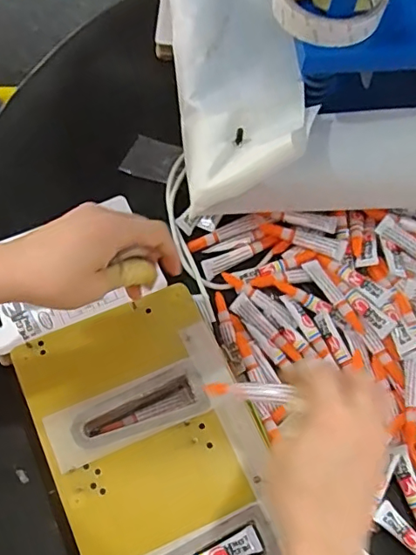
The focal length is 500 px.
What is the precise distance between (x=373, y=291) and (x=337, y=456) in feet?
0.797

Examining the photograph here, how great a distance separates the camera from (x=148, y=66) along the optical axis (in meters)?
0.626

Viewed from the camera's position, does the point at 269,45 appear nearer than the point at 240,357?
No

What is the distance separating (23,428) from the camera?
418 mm

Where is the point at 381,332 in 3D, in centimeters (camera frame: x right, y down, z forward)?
(16.1, 5.3, 47.2)

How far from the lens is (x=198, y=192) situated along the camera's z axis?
0.466m

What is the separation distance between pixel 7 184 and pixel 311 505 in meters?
0.458

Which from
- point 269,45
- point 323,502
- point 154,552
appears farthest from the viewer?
point 269,45

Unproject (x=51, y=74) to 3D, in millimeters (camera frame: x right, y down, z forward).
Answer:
(-180, -226, 614)

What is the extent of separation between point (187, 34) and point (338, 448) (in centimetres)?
43.6

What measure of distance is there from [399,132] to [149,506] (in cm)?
40.0

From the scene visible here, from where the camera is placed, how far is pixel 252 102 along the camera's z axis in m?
0.484

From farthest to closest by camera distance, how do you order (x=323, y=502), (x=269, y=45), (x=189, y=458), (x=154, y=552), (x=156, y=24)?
(x=156, y=24) > (x=269, y=45) > (x=189, y=458) > (x=154, y=552) > (x=323, y=502)

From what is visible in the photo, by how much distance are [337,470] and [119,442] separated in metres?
0.188

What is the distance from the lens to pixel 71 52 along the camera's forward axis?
24.85 inches

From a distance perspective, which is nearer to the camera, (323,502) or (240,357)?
(323,502)

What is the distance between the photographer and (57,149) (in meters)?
0.582

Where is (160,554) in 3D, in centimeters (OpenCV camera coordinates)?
(-3.5, 21.0, 34.8)

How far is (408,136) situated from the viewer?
500 mm

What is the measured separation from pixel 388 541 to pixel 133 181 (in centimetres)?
43.0

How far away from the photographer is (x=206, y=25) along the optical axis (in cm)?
54.3

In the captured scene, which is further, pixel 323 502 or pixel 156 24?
pixel 156 24

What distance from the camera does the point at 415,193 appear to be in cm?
52.2
